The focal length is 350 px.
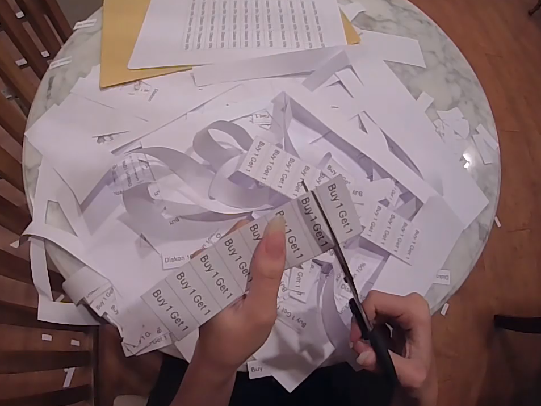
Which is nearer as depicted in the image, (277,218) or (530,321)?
(277,218)

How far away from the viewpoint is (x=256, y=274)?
20.6cm

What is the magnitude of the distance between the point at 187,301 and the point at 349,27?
0.458m

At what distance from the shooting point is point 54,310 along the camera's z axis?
0.352 meters

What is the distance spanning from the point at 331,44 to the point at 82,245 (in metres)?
0.415

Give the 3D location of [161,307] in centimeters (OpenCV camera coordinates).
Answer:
(-6.2, 6.1, 18.9)

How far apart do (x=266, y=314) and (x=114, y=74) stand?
39.2 centimetres

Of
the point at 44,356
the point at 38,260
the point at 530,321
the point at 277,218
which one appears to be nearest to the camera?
the point at 277,218

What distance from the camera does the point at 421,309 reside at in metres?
0.246

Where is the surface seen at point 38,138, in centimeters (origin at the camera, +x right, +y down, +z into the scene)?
(-30.7, -9.0, 39.2)

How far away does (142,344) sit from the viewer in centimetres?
31.5

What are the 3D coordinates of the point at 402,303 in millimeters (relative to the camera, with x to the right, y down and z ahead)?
(105, 76, 252)

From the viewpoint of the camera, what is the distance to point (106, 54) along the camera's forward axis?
0.443 metres

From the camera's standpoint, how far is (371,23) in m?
0.486

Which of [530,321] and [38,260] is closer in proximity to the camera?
[38,260]

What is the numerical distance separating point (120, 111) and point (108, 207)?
0.135 metres

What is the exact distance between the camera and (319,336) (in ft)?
1.075

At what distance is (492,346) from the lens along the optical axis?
0.951 m

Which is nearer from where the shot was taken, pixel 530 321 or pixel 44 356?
pixel 44 356

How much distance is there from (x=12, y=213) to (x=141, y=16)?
447 mm

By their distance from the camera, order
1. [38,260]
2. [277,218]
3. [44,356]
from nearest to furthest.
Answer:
[277,218] < [38,260] < [44,356]

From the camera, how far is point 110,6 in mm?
486

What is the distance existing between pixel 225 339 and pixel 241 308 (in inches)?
0.97
